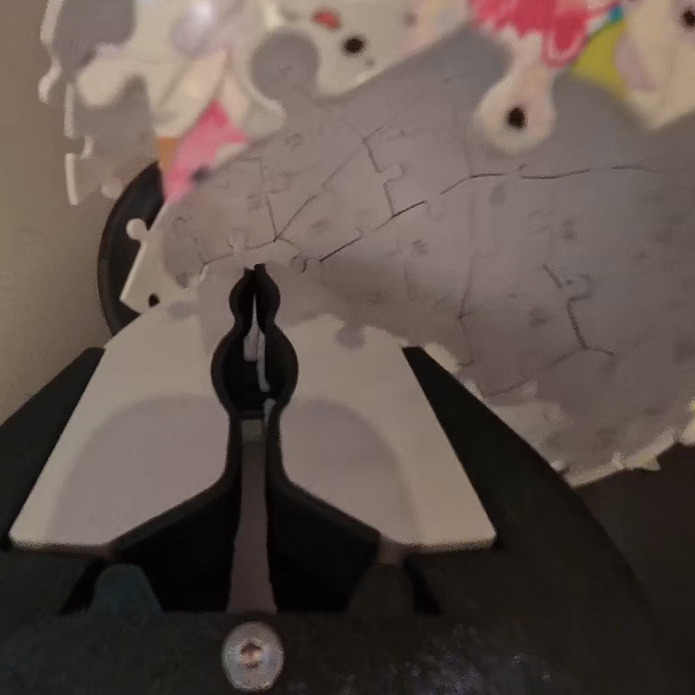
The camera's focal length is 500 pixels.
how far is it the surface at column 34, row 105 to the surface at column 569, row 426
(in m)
0.158
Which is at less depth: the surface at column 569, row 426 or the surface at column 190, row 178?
surface at column 190, row 178
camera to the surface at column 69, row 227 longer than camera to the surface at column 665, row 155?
Yep
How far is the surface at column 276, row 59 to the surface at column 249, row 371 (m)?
0.104
